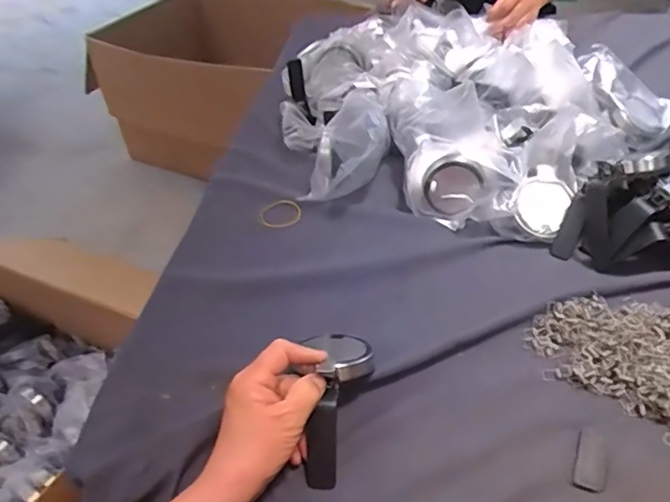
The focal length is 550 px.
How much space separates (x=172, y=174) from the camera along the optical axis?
1517mm

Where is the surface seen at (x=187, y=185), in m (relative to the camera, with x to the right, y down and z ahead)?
(-0.400, -0.177, 1.481)

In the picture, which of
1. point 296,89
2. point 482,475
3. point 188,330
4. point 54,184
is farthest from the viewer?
point 54,184

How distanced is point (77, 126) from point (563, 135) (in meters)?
1.427

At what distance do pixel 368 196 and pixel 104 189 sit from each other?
1.043 m

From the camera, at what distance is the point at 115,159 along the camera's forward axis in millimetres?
1567

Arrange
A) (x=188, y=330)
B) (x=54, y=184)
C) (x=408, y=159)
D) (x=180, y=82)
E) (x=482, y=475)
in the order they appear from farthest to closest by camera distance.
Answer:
(x=54, y=184)
(x=180, y=82)
(x=408, y=159)
(x=188, y=330)
(x=482, y=475)

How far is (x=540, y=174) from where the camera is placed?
604 mm

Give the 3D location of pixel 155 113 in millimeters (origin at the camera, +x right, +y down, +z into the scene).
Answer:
(-484, -371, 1480)

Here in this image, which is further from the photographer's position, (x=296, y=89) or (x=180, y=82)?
(x=180, y=82)

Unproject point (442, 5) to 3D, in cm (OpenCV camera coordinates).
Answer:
(19.8, -45.3, 100.9)

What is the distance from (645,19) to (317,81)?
67.1 cm

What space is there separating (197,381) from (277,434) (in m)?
0.140

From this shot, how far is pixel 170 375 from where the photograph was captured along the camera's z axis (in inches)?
19.98

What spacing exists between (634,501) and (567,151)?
36.0cm

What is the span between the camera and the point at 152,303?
1.888 feet

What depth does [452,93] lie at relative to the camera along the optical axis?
65.1cm

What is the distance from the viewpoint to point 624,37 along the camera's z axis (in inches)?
39.18

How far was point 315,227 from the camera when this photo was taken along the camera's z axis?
24.64 inches

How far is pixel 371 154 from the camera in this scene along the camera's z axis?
2.054 feet

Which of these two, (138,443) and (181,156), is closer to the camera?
(138,443)

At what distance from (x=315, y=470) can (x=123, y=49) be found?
1204mm
